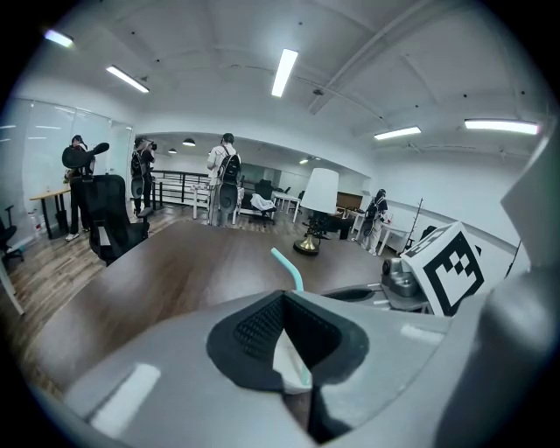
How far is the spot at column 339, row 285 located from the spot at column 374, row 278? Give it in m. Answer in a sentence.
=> That's roughly 0.20 m.
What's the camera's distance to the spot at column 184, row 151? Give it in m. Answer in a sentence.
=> I'd estimate 3.81 m.
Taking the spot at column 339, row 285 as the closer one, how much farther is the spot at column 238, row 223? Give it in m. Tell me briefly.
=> Roughly 2.44 m.
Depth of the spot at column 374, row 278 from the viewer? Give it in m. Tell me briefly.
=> Estimated at 0.47 m.
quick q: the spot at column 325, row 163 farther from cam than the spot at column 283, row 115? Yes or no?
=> yes
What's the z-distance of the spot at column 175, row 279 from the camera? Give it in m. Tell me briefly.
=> Estimated at 0.28 m.
